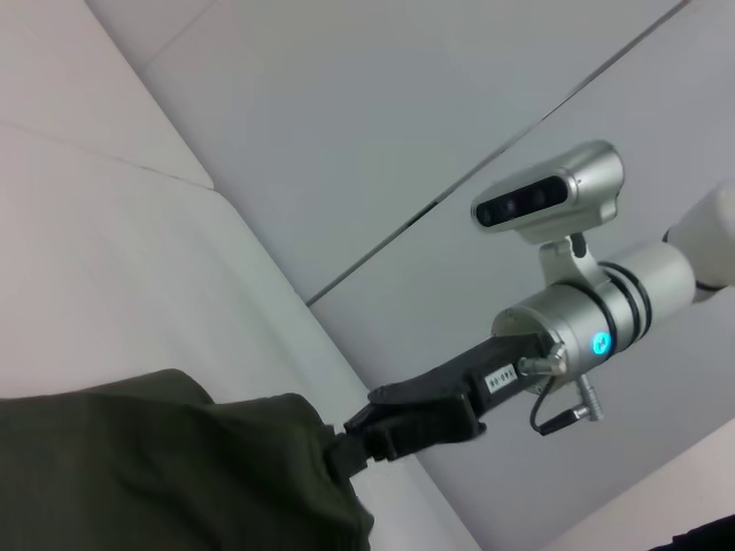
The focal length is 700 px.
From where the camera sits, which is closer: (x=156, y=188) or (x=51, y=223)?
(x=51, y=223)

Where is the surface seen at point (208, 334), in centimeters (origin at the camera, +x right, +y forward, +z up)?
(-12.0, 55.8, -4.3)

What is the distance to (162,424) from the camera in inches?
15.00

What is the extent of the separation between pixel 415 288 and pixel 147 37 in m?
0.471

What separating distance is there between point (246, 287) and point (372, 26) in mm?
347

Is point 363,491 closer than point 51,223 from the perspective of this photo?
No

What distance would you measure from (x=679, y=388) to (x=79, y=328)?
0.605 metres

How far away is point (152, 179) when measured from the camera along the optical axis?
0.688 meters

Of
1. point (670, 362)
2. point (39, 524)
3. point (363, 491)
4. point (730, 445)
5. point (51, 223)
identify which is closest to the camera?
point (39, 524)

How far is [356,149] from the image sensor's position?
82.8cm

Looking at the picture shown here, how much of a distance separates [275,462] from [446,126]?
517 mm

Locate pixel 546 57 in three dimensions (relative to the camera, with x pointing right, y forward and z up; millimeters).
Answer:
(203, 766, 242)

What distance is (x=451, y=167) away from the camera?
797 millimetres

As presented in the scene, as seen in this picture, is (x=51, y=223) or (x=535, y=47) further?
(x=535, y=47)

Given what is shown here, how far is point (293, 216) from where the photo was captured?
2.787 feet

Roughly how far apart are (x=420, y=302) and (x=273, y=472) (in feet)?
1.469

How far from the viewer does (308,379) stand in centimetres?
68.0

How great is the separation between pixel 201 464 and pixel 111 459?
51mm

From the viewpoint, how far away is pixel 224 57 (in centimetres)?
87.2

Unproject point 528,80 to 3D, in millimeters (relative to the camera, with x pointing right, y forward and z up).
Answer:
(186, 772, 219)

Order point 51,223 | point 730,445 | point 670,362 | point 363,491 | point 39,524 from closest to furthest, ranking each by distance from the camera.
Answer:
point 39,524 → point 51,223 → point 363,491 → point 670,362 → point 730,445

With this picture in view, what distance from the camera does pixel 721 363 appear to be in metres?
0.733

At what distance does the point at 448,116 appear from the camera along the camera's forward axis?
0.797 meters
